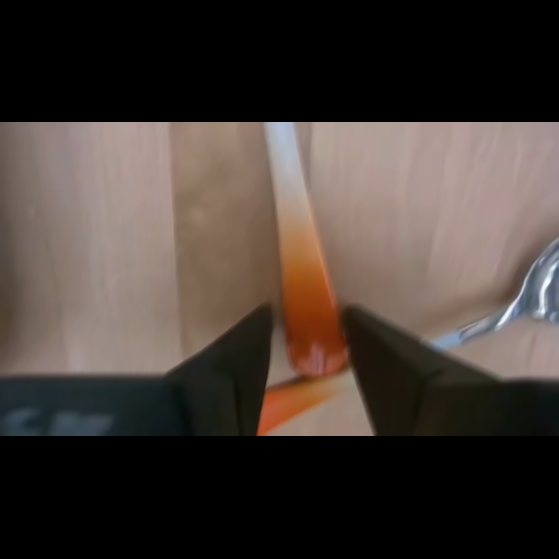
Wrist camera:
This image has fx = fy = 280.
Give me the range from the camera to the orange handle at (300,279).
9.1 cm.
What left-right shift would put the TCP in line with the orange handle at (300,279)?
0.3 cm to the left.
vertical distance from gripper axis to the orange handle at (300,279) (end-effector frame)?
2.3 cm up.
